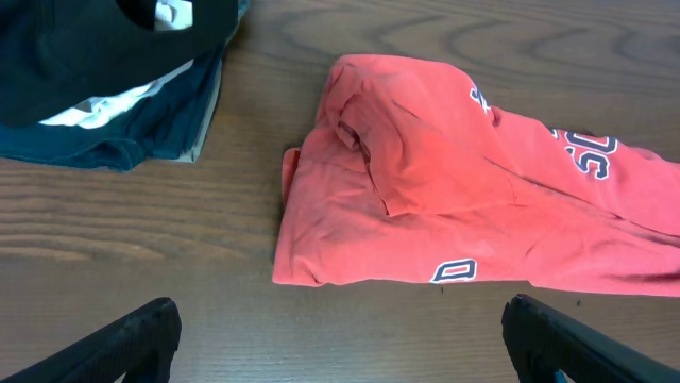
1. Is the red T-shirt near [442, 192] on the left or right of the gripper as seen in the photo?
right
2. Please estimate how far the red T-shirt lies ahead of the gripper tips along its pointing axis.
about 219 mm
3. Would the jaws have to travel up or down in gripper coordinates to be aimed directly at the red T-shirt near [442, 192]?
down
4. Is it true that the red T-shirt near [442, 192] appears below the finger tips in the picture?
no
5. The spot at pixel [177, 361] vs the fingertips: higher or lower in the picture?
lower
